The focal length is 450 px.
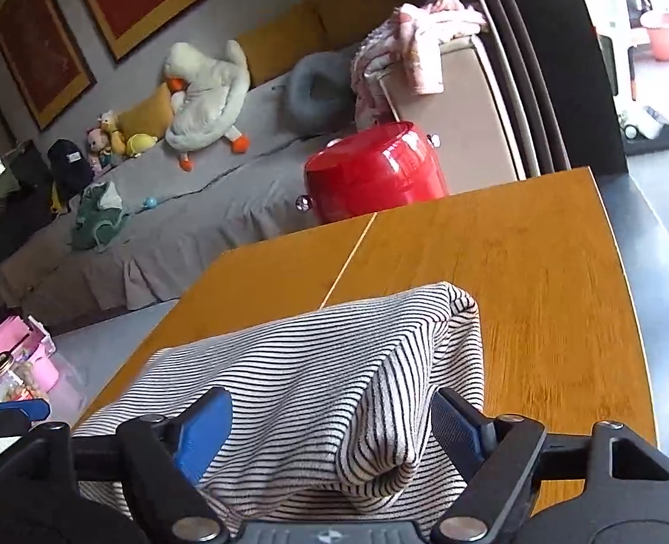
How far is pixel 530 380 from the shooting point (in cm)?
24.6

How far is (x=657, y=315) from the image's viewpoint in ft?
2.78

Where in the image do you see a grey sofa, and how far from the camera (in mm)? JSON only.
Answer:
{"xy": [202, 218], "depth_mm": 1389}

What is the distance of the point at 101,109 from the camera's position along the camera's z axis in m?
2.21

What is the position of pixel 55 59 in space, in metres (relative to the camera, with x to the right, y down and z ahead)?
(-1.643, -1.277, 2.099)

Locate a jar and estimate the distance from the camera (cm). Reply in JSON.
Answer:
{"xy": [20, 370], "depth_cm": 75.9}

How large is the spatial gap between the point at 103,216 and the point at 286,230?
3.928 feet

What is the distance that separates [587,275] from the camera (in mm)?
298

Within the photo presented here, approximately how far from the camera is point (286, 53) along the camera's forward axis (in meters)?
1.69

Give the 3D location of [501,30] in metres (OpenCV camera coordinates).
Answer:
(0.417, -0.609, 0.966)

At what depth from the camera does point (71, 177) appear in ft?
7.50

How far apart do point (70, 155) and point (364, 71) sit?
2.02 meters

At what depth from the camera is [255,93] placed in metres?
1.70

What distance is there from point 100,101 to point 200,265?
1501 mm

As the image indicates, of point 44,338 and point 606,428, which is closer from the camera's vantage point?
point 606,428

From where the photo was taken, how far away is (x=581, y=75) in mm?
1198

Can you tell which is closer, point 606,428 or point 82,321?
point 606,428

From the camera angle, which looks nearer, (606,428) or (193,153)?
(606,428)

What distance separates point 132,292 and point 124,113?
116.5cm
